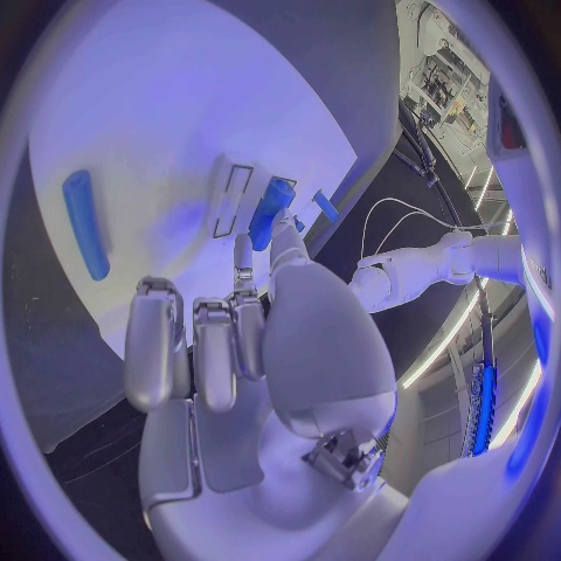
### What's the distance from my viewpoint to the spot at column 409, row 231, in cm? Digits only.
51.2

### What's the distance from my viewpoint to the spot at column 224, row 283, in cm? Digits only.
23.0

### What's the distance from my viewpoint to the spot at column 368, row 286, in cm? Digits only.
32.1

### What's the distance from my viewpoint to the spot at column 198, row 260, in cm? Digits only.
15.1

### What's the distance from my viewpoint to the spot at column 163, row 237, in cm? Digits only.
10.1

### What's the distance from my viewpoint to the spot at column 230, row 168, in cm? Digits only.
9.4

